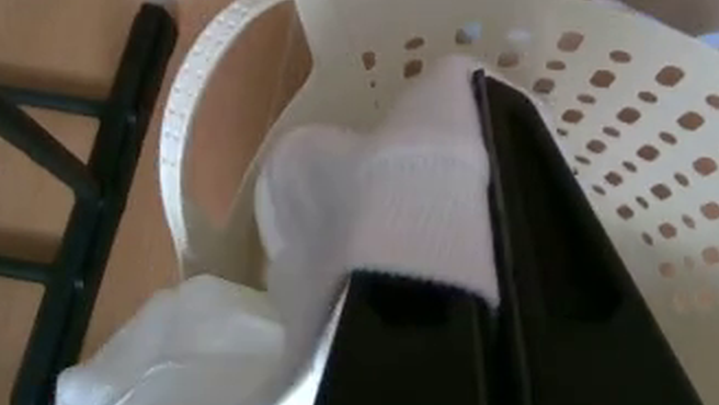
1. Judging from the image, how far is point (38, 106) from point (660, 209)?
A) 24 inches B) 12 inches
A) 24 inches
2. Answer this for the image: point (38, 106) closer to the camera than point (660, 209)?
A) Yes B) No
B) No
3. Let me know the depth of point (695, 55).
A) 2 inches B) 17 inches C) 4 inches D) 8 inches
B) 17 inches
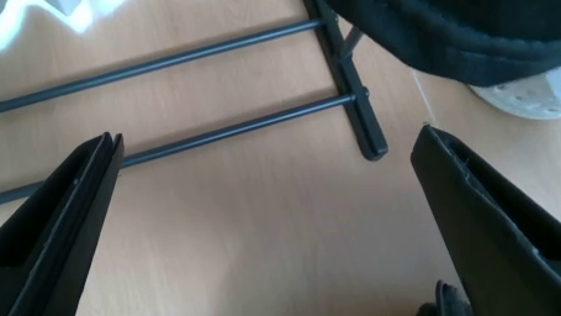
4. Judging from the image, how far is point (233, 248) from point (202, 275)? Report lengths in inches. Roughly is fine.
3 inches.
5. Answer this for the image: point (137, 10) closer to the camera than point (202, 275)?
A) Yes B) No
B) No
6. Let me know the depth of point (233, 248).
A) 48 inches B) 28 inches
B) 28 inches
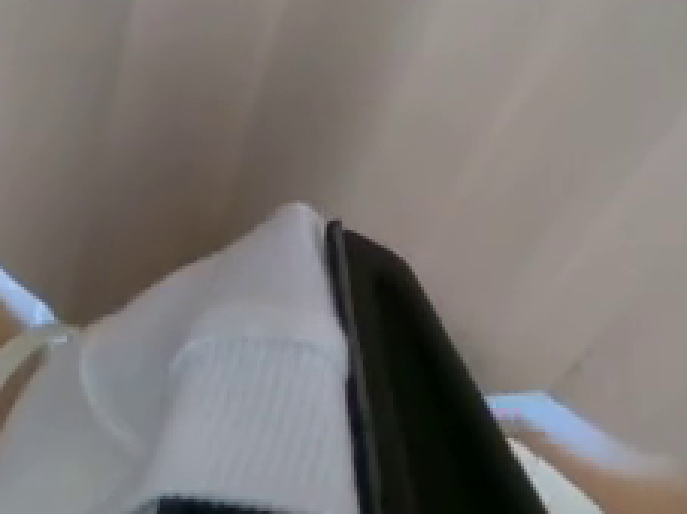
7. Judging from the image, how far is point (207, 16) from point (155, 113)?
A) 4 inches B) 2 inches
A) 4 inches
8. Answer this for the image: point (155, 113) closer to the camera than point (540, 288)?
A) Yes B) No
A) Yes
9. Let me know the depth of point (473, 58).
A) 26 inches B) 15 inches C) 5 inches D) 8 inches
A) 26 inches
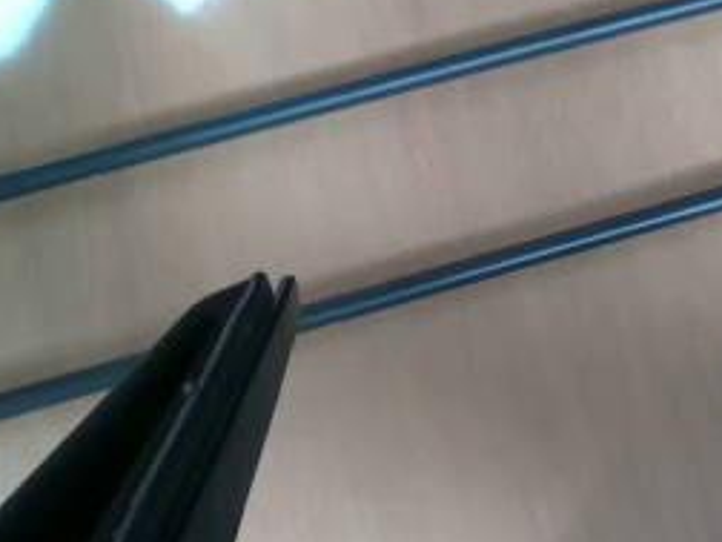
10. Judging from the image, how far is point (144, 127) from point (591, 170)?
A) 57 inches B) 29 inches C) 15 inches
C) 15 inches
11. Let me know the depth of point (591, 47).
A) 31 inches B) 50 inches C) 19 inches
A) 31 inches
